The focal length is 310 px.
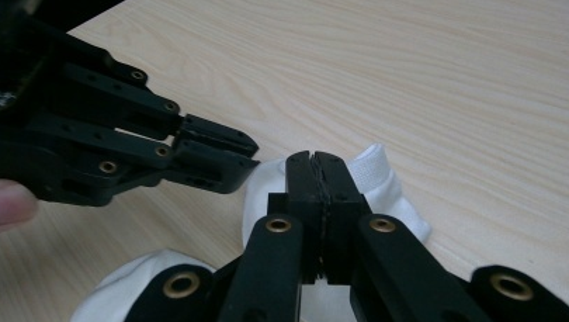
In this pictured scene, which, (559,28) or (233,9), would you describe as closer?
(559,28)

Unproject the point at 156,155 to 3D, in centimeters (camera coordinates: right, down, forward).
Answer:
(-4.4, -0.2, 10.6)

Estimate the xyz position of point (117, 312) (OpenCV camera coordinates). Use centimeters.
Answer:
(-9.0, 8.2, 16.4)

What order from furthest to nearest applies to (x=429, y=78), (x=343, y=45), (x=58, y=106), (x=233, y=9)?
(x=233, y=9), (x=343, y=45), (x=429, y=78), (x=58, y=106)

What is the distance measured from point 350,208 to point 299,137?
15.4cm

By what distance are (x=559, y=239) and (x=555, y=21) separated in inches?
8.52

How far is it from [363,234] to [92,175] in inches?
3.76

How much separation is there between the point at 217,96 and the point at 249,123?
0.151 feet

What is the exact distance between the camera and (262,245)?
6.2 centimetres

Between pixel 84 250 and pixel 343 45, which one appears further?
pixel 343 45

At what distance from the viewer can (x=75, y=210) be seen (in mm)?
211

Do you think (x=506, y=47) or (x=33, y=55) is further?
(x=506, y=47)

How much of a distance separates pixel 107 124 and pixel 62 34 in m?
0.038

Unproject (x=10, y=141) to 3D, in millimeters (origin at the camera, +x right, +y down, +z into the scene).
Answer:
(-73, -5, 81)

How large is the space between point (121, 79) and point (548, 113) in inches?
10.60

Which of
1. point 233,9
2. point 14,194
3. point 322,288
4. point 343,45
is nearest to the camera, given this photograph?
point 14,194

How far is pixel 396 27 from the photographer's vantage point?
0.947ft

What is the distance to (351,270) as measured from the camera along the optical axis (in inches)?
3.00

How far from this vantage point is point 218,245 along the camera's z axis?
184mm

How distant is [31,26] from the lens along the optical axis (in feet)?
0.373

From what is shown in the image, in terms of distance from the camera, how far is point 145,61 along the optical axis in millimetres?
306

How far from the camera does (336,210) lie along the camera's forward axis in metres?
0.074

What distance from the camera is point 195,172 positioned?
13.3cm
